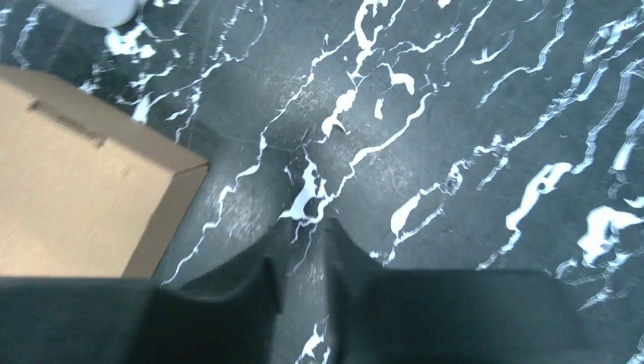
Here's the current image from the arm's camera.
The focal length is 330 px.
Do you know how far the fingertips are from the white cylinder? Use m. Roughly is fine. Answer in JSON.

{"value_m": 0.13}

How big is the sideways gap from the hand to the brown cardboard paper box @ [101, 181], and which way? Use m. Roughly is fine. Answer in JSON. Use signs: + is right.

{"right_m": -0.08}

